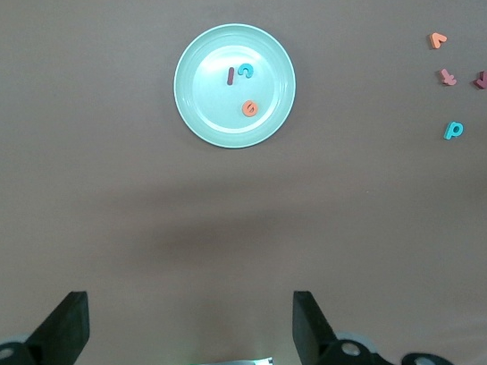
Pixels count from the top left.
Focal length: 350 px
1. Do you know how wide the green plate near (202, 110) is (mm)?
199 millimetres
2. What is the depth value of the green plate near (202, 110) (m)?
0.584 metres
